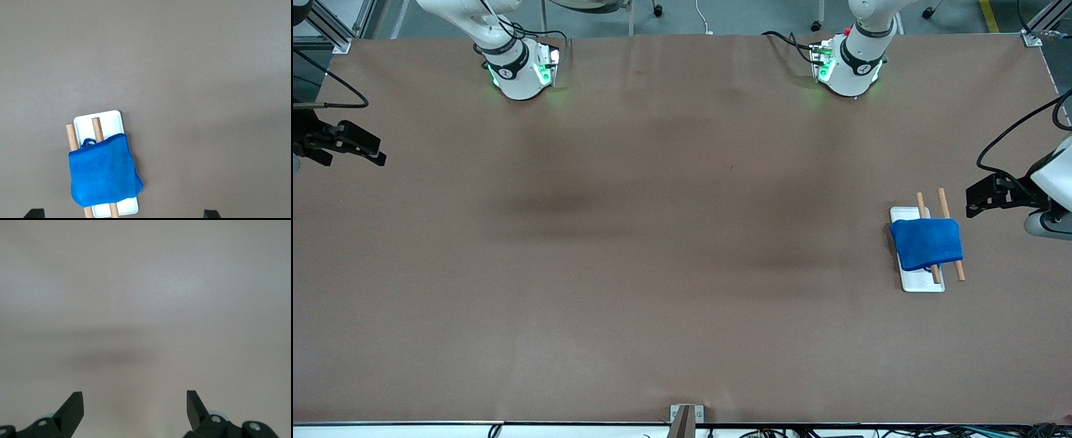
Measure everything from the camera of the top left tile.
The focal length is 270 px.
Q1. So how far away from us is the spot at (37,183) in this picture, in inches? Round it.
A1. Approximately 24 inches.

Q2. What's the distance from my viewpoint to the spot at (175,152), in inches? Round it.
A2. Approximately 23 inches.

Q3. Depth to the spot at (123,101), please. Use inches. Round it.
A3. Approximately 23 inches.

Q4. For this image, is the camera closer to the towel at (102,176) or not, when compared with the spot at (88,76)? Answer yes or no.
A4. Yes.

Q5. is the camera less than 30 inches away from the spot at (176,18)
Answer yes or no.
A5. Yes.

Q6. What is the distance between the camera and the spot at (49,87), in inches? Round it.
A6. Approximately 24 inches.

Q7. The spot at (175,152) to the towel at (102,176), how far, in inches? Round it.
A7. Approximately 7 inches.

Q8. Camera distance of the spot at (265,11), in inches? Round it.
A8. Approximately 22 inches.

